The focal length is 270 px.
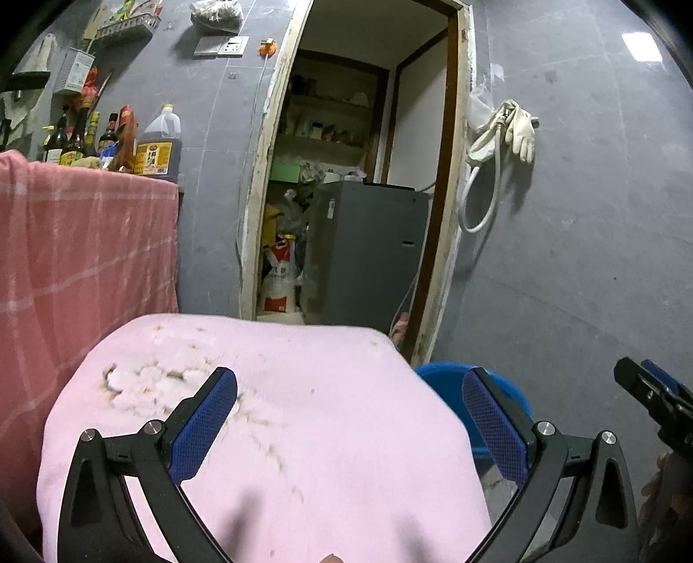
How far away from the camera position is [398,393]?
0.29 meters

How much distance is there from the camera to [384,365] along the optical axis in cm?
35.2

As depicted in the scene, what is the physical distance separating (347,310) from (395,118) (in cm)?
152.5

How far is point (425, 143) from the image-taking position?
1397 millimetres

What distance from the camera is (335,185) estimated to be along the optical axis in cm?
122.4

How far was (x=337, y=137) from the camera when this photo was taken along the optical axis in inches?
75.67

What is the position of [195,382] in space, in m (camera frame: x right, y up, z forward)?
(-0.168, -0.110, 0.248)

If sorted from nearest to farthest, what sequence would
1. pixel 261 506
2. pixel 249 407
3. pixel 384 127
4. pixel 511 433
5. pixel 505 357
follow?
pixel 511 433 → pixel 261 506 → pixel 249 407 → pixel 505 357 → pixel 384 127

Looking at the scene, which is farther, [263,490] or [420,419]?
[420,419]

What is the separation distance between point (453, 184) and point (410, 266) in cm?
54.9

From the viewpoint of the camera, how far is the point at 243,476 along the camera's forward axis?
0.15 metres

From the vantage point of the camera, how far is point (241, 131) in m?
0.66

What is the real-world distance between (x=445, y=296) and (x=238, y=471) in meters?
0.99

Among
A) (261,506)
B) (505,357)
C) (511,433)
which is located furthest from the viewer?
(505,357)

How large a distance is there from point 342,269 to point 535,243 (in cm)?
83.9

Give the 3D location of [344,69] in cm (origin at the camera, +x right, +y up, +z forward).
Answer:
(-1.5, 179.3, 174.3)

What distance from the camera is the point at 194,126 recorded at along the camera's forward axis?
605 mm

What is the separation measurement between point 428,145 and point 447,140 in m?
0.48

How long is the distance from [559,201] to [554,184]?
0.06m

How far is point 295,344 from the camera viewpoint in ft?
1.25

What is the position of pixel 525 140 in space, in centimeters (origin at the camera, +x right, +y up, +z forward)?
(57.5, 46.2, 63.6)

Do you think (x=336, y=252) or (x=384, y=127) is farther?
(x=384, y=127)

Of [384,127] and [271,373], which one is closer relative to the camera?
[271,373]
